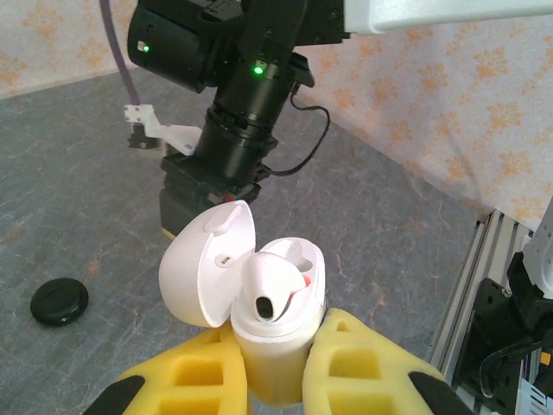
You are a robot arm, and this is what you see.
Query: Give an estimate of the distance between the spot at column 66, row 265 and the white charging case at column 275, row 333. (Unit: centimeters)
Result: 38.0 centimeters.
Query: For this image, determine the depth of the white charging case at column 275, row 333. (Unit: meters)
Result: 0.071 meters.
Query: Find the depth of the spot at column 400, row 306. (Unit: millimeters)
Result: 456 millimeters.
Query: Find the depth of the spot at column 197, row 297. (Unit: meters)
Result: 0.070 meters.
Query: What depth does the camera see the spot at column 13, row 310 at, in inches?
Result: 13.0 inches.
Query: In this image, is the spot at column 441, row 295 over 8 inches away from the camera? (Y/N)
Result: Y.
